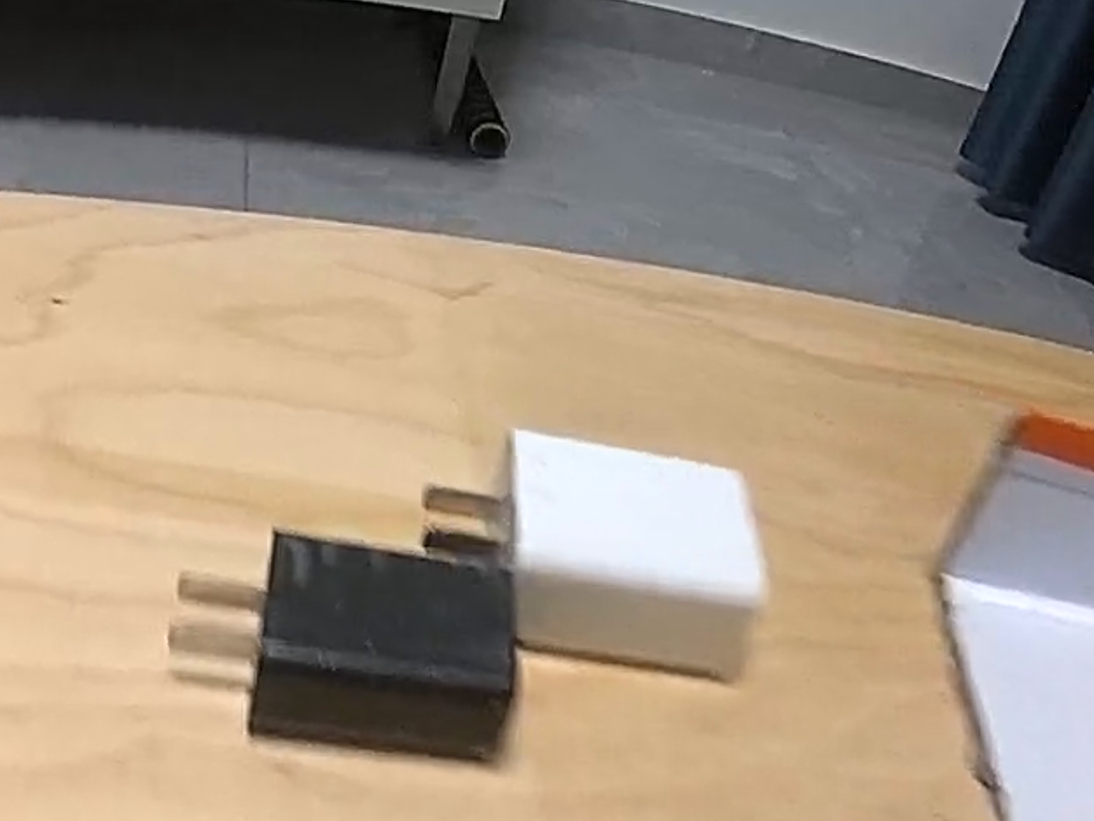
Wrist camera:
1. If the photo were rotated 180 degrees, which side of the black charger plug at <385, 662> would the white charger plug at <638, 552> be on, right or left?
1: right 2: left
2
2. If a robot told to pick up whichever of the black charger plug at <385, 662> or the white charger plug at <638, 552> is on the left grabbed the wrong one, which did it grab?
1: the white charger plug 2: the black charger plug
1
